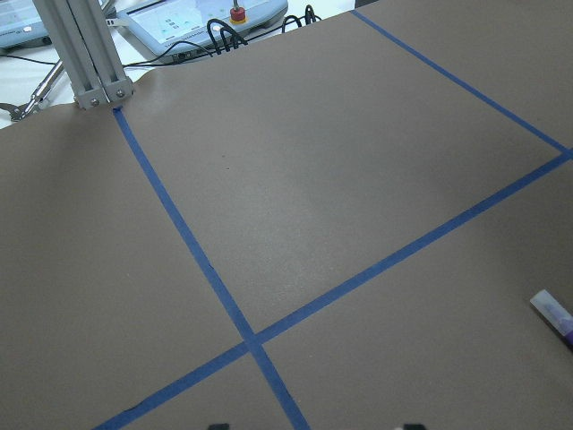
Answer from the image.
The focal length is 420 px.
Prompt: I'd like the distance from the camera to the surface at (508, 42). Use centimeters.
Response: 59.2 centimeters

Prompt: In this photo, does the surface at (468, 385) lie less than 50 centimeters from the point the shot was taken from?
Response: yes

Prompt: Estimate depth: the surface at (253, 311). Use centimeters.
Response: 34.8 centimeters

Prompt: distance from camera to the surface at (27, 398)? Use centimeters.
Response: 31.0 centimeters

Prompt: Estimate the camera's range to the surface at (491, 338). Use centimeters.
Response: 32.8 centimeters

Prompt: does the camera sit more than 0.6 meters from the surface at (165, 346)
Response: no

